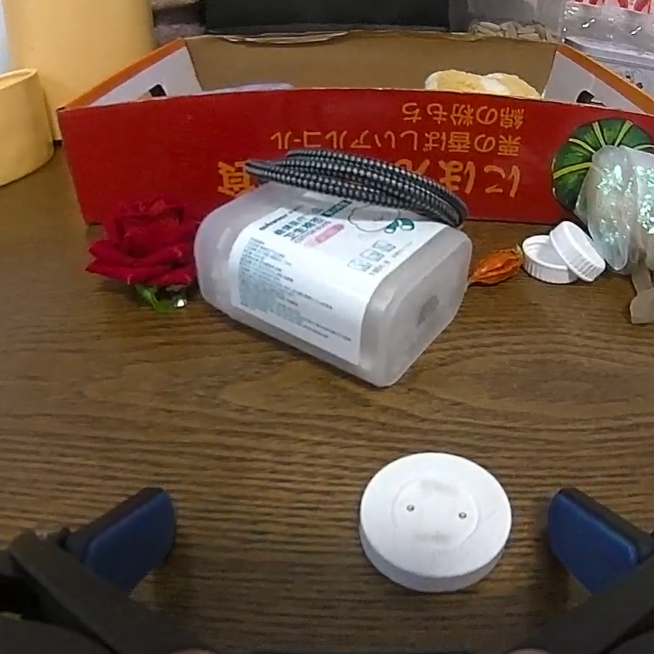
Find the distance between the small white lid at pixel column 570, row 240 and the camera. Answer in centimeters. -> The depth is 24.2cm.
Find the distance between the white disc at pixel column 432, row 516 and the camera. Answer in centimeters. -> The depth is 14.7cm.
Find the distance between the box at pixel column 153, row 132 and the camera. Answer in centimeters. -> The depth is 26.0cm.
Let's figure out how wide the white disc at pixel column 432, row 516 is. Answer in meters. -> It's about 0.040m across.
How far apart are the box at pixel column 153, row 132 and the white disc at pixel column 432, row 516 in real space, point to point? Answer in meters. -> I'd say 0.229m.
